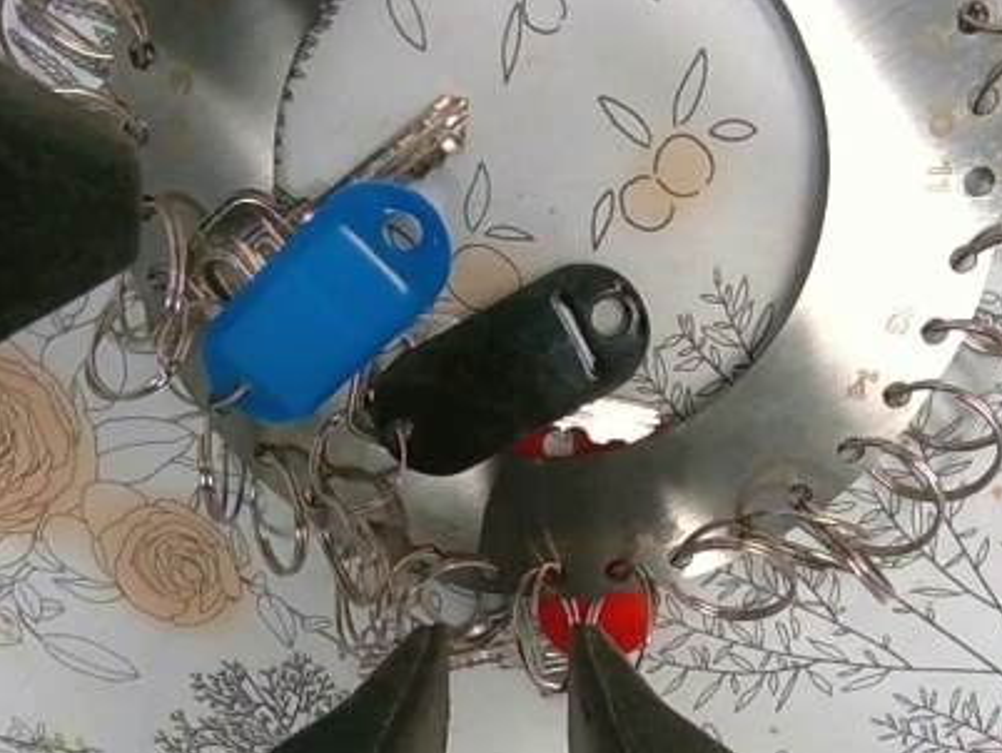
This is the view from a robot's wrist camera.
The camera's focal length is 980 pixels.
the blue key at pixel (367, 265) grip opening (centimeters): 2.2
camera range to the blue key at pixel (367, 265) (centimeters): 15.1
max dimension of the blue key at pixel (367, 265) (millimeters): 43
